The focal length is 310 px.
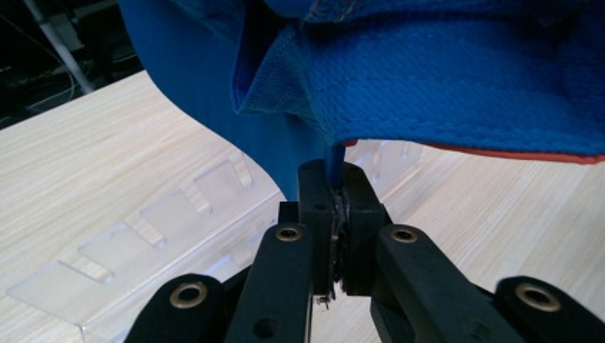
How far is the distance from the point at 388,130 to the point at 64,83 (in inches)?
77.84

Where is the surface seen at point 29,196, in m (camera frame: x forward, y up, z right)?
(0.295, -0.025, -0.262)

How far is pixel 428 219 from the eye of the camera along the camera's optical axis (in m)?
0.253

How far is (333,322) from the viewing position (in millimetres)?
206

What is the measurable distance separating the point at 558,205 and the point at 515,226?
4.7 cm

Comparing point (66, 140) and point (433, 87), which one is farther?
point (66, 140)

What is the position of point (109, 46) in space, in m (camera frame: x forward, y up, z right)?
(0.960, 0.390, -0.602)

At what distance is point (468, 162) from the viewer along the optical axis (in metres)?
0.291

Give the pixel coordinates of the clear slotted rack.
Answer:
(163,230)

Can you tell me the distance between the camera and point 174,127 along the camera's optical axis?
1.151 feet

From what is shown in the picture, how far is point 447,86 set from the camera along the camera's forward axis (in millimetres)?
64

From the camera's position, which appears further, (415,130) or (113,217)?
(113,217)

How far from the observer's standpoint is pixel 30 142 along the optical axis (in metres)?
0.349

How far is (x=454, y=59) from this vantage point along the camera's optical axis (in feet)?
0.225

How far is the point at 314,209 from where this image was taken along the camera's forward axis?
8.1cm

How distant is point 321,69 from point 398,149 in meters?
0.212

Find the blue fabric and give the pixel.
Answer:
(458, 79)

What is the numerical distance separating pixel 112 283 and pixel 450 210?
26.2 centimetres

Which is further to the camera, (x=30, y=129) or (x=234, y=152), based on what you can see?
(x=30, y=129)
